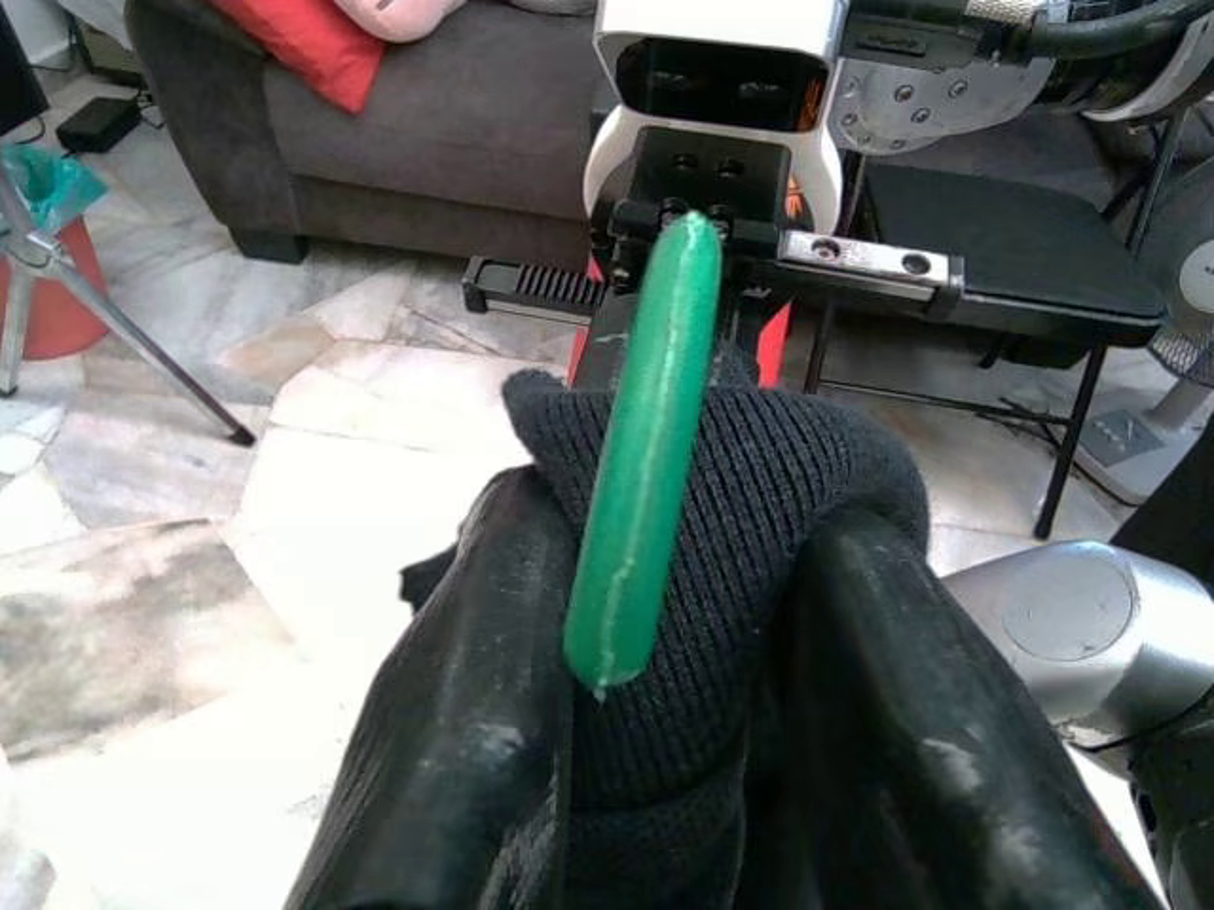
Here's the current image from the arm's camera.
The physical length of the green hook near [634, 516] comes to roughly 1.8 inches.
